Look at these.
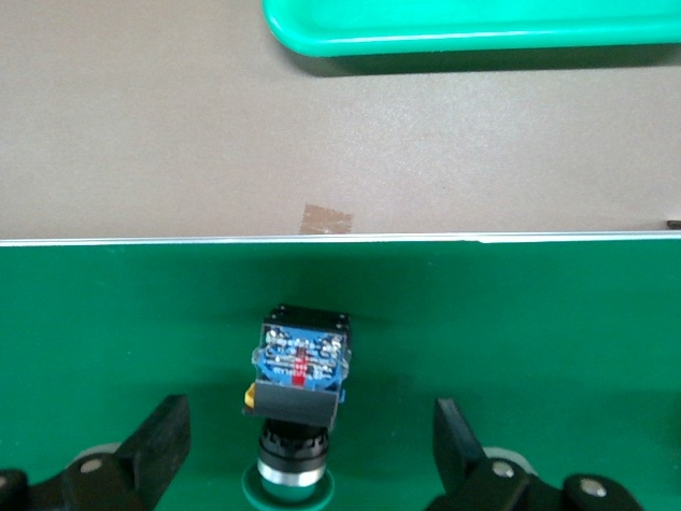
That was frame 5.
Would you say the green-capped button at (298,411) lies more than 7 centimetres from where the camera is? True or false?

true

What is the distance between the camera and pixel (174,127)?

25.0 centimetres

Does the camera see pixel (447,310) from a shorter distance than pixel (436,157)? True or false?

true

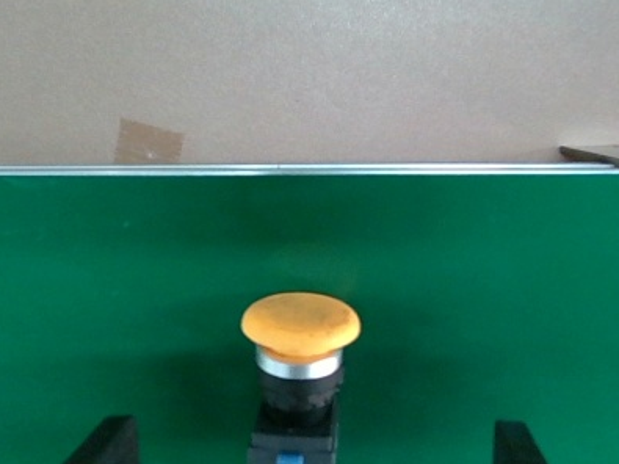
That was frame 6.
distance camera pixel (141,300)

22.7 centimetres

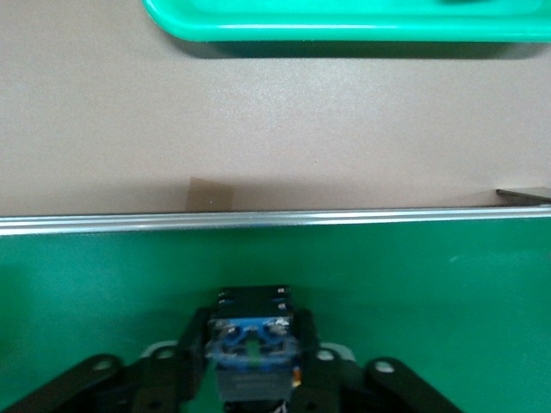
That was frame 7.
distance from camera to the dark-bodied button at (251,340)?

13.2 centimetres

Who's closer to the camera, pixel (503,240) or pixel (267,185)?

pixel (503,240)

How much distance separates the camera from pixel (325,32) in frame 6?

26.8 centimetres

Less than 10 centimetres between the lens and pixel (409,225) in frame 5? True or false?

false

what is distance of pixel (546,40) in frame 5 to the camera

19.9 centimetres

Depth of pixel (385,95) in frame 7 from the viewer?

20.7 centimetres

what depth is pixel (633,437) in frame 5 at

17.3 centimetres

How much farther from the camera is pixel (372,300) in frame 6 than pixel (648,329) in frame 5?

5.4 centimetres

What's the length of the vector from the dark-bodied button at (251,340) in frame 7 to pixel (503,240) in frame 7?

12.3 centimetres

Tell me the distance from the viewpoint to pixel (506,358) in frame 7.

16.6 centimetres

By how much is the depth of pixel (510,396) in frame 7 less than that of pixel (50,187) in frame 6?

5.0 centimetres

